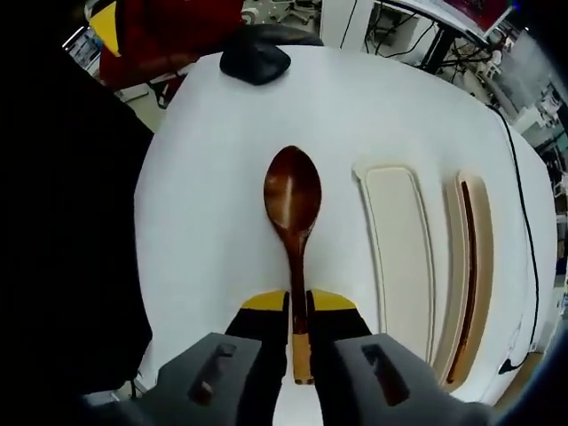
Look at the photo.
Prompt: distance camera the brown wooden spoon at 292,200
In cm, please. Roughly is fine. Leave out the unit.
Response: 13

Prompt: From where this photo was taken, how far away is the white table at 204,222 (cm)? Roughly is fine. Leave out the unit.
Response: 13

Prompt: Give me the direct distance from pixel 345,258 to the brown wooden spoon at 292,200. In cm, please. Roughly is fine. Leave out the unit.
Response: 6

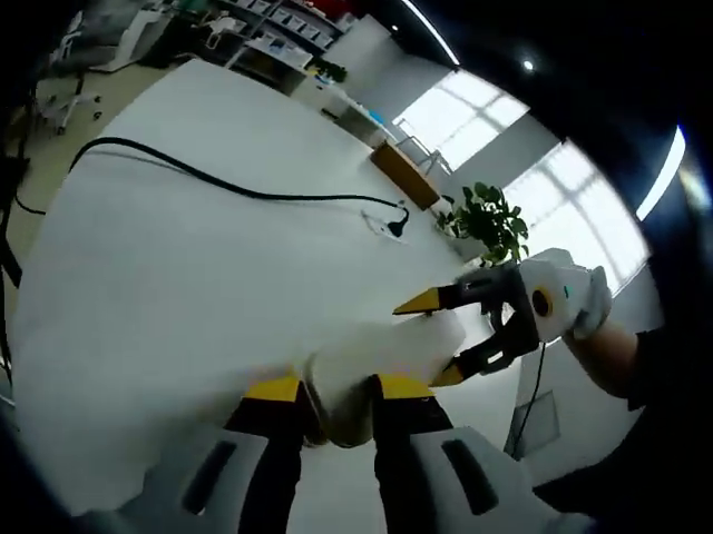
Prompt: distance camera the white table at 167,279
In cm, please. Roughly is fine. Leave out the unit.
Response: 13

Prompt: From where this photo was taken, how far away is pixel 280,312 (cm)? Roughly is fine. Leave out the unit.
Response: 19

Prompt: Give me the direct distance from pixel 324,77 to the white table at 167,279. In cm, please. Roughly is fine. Leave out the unit.
Response: 332

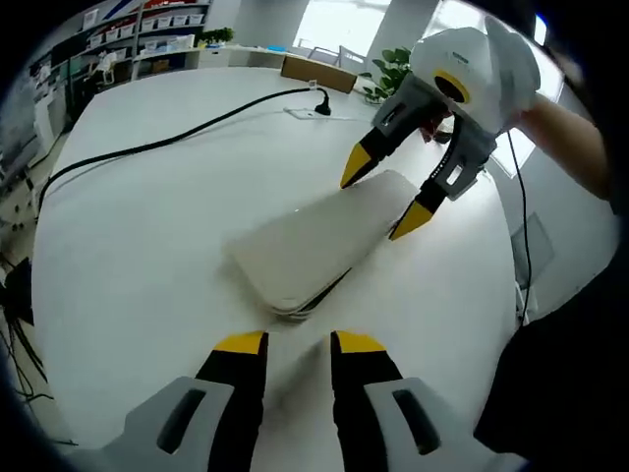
Prompt: distance camera pixel 210,90
In cm, please. Roughly is fine. Leave out the unit.
Response: 35

Prompt: From where this photo was taken, how far away is the white tabletop at 147,226 (cm)? Roughly is fine. Leave out the unit.
Response: 13

Prompt: Give me the direct distance from pixel 156,163 to the closed cutlery case at 317,240. In cm, please. Roughly is fine. Leave out the unit.
Response: 20

